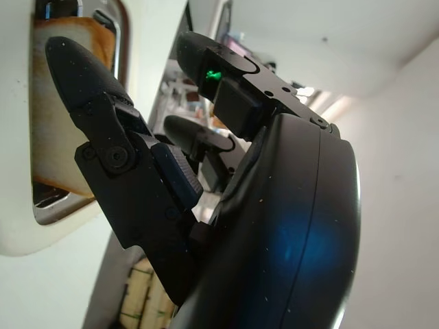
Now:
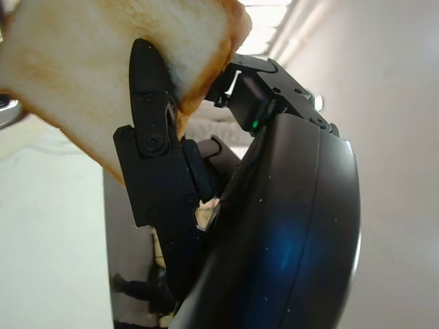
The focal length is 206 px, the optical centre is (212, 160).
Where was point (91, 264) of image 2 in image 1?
[74, 308]
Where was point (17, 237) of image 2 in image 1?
[31, 264]
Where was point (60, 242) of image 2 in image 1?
[59, 278]
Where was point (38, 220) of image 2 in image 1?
[53, 251]
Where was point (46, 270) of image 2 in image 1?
[39, 303]
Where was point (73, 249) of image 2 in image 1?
[66, 288]
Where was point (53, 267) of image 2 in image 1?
[45, 302]
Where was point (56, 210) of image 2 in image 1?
[69, 244]
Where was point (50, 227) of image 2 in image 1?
[58, 261]
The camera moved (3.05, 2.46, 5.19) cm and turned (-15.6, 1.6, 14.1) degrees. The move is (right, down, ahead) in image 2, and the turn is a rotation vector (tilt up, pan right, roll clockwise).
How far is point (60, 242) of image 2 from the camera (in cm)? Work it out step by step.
Match in image 1: (59, 278)
Lens distortion: small
With the camera's turn undone = (59, 278) rotated by (15.6, -1.6, -14.1) degrees = (94, 243)
Shift in x = 94 - 60 = 34 px
Pixels from centre = 94 - 212 = -118 px
Depth = (focal length * move right - pixels from centre * move ahead) / shift = (206 * 3.05 - (-118) * 5.19) / 34 = (628.3 - (-612.42)) / 34 = 1240.72 / 34 = 36.5 cm
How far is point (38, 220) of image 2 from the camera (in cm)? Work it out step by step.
Match in image 1: (53, 251)
Lens distortion: small
With the camera's turn undone = (53, 251) rotated by (15.6, -1.6, -14.1) degrees = (78, 224)
Shift in x = 78 - 38 = 40 px
Pixels from centre = 78 - 212 = -134 px
Depth = (focal length * move right - pixels from centre * move ahead) / shift = (206 * 3.05 - (-134) * 5.19) / 40 = (628.3 - (-695.46)) / 40 = 1323.76 / 40 = 33.1 cm
